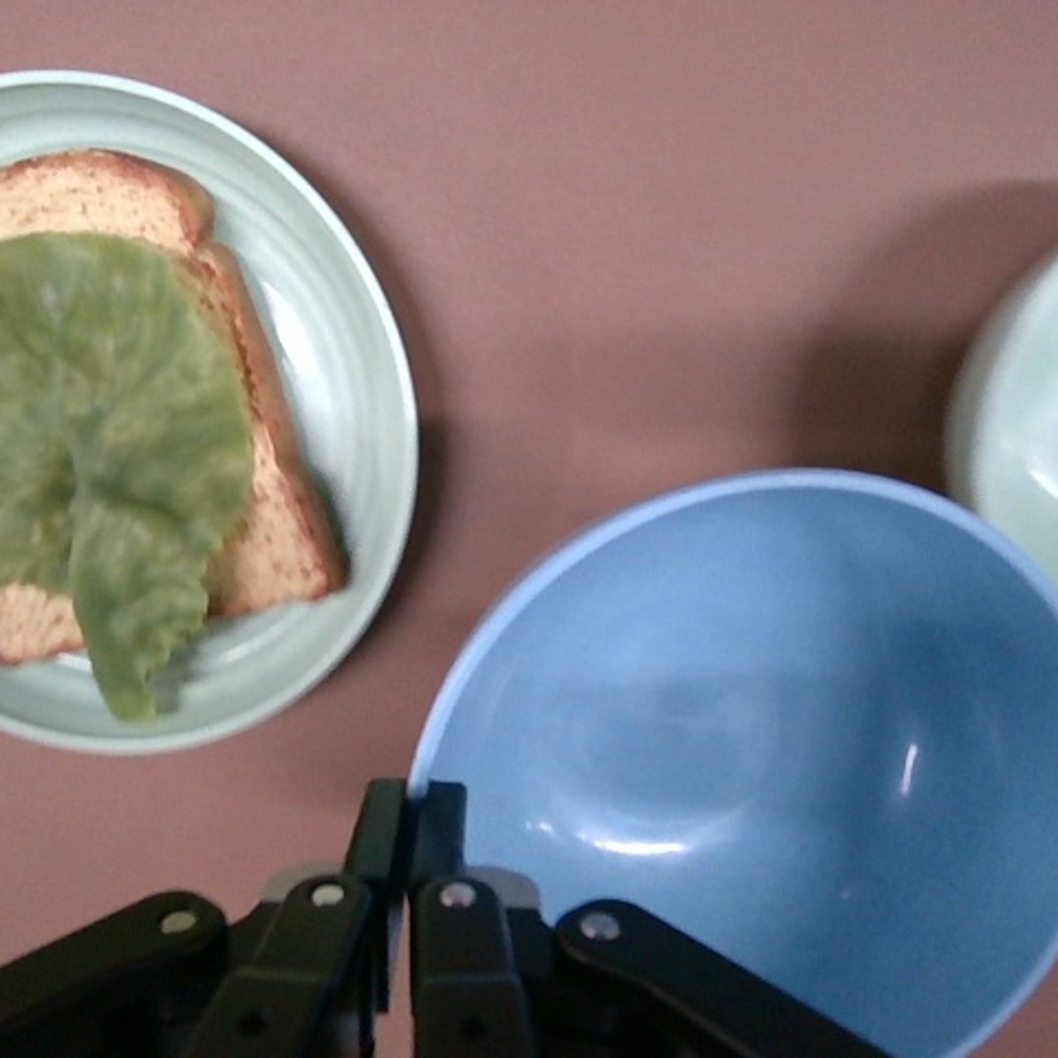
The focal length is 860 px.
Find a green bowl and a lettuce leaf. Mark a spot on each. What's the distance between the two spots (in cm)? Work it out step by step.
Green bowl: at (1056, 430), depth ≈ 24.1 cm
Lettuce leaf: at (76, 413), depth ≈ 24.2 cm
Difference in the image plane ≈ 27.9 cm
Depth difference = 24.2 − 24.1 = 0.1 cm
Distance = √(difference in the image plane² + depth difference²) = √(27.9² + 0.1²) = 27.9 cm
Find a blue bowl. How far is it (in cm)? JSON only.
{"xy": [792, 710], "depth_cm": 19.6}
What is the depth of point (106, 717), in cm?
27.8
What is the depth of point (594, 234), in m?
0.251
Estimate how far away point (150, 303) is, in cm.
23.3
